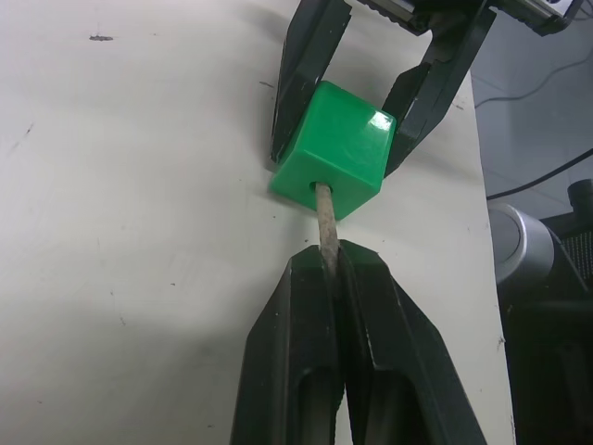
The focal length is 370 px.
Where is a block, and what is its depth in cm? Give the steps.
Location: (340, 143)
Edge pixels: (294, 133), (382, 178)
Size in the image = √((382 − 294)² + (178 − 133)²) = 99 px
Actual size ≈ 3.0 cm
Depth = focal length × actual size / size in the image = 370 × 3.0 / 99 = 11.2 cm
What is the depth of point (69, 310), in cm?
9.4
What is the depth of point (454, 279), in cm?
13.8
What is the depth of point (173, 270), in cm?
10.5
